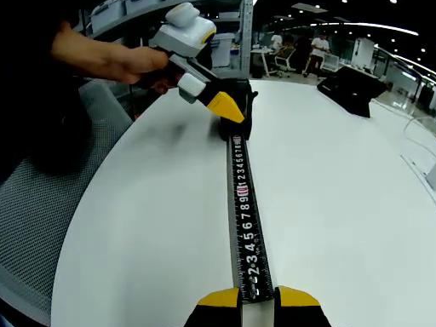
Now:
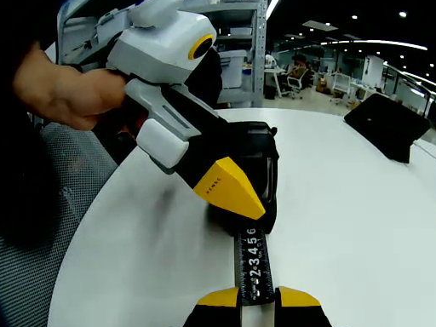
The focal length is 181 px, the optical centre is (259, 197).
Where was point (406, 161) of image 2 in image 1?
[367, 116]
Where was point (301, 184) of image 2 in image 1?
[273, 120]
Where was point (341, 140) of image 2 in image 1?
[310, 100]
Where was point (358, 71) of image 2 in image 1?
[347, 53]
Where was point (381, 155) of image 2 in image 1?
[346, 112]
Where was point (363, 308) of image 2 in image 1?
[315, 180]
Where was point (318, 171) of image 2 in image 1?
[287, 115]
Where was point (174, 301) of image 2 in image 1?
[187, 174]
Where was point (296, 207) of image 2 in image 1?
[268, 130]
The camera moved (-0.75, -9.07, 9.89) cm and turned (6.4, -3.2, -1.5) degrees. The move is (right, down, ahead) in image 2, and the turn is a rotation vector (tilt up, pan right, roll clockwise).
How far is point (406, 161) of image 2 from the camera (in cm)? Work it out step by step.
Same point in image 1: (367, 116)
Lens distortion: too large to triangulate
Depth by eye ≈ 30.3 cm
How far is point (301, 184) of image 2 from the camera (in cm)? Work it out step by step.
Same point in image 1: (273, 120)
Lens distortion: too large to triangulate
Depth by eye ≈ 23.0 cm
